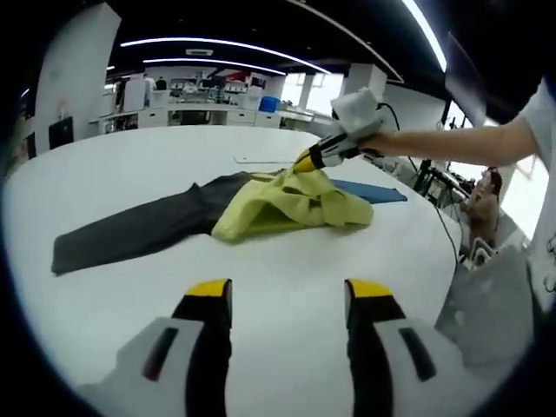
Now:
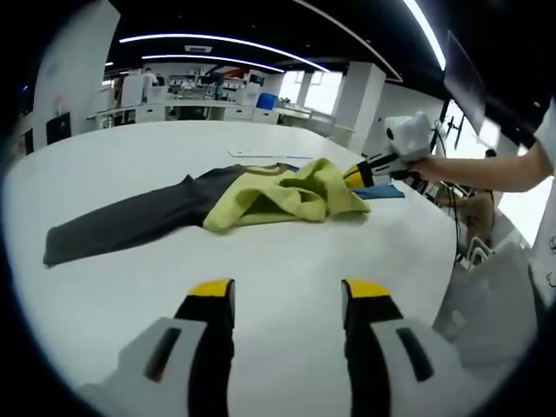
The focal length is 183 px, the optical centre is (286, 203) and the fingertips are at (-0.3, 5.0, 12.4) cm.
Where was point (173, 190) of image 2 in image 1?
[181, 198]
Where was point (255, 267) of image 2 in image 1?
[263, 275]
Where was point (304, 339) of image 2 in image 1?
[308, 343]
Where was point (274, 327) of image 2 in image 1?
[279, 333]
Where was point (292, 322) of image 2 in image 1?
[297, 328]
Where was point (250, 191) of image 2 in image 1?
[256, 199]
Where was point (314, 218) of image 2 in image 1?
[318, 226]
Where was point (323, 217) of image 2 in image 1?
[327, 225]
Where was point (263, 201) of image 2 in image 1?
[270, 208]
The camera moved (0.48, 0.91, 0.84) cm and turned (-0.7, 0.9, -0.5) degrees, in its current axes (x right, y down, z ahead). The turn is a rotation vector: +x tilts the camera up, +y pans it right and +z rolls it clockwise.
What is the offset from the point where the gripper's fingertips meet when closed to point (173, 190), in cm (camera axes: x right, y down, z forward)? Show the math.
Same point in image 1: (181, 198)
Lens distortion: too large to triangulate
Depth by eye ≈ 28.3 cm
Right of the camera ≈ -20.3 cm
Down from the camera ≈ -2.3 cm
From the fingertips = (right, down, depth) - fingertips = (-20.3, -2.3, 28.3) - (-0.3, 5.0, 12.4) = (-20.0, -7.3, 15.9) cm
Is that point where the fingertips would close? no
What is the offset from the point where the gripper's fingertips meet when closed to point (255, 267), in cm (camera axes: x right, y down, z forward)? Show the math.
Same point in image 1: (263, 275)
Lens distortion: small
Without the rotation = (263, 275) rotated by (0.7, -0.9, 0.5) degrees = (260, 272)
Parallax in x = 260 - 255 = 5 px, too small to triangulate
Depth by eye ≈ 20.6 cm
Right of the camera ≈ -3.7 cm
Down from the camera ≈ 7.6 cm
From the fingertips = (right, down, depth) - fingertips = (-3.7, 7.6, 20.6) - (-0.3, 5.0, 12.4) = (-3.4, 2.6, 8.2) cm
Is that point where the fingertips would close? no
